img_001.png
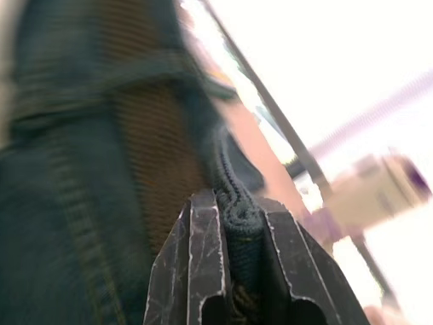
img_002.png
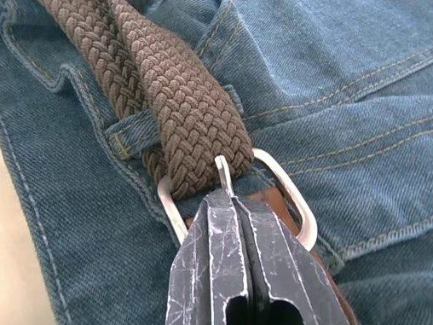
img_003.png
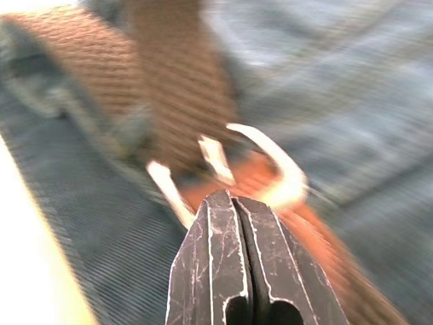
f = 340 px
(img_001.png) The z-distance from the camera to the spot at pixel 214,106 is 139 millimeters.
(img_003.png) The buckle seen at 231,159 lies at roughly 122 millimeters from the camera.
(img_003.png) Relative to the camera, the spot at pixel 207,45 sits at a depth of 137 millimeters.
